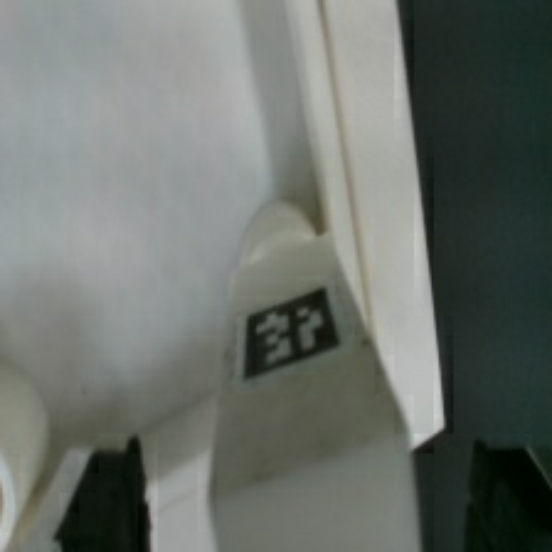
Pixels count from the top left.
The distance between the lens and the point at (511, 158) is 6.5 in.
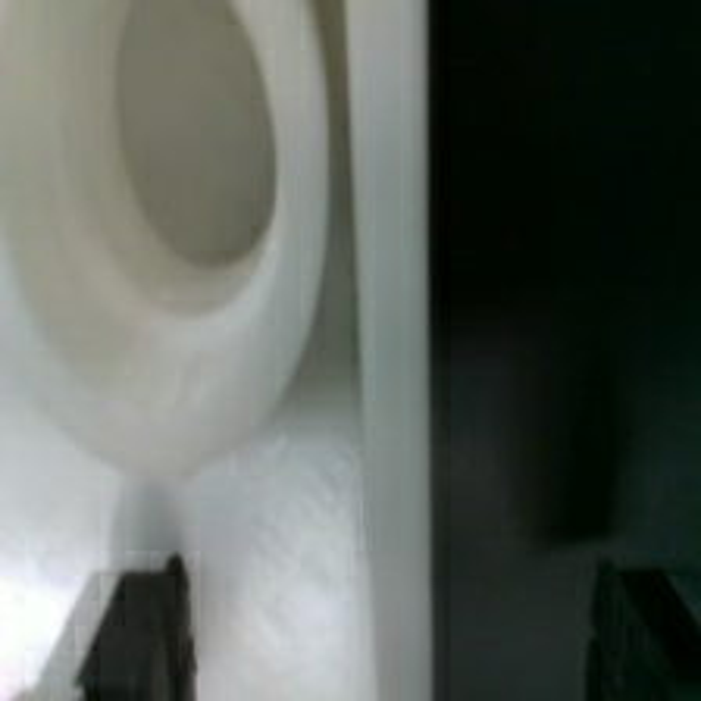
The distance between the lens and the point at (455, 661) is 4.0 in.
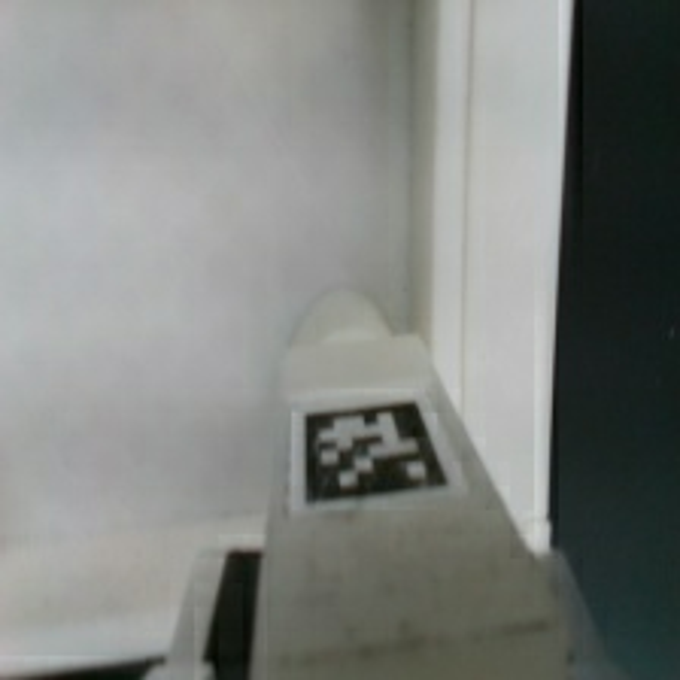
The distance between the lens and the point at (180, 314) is 5.2 in.
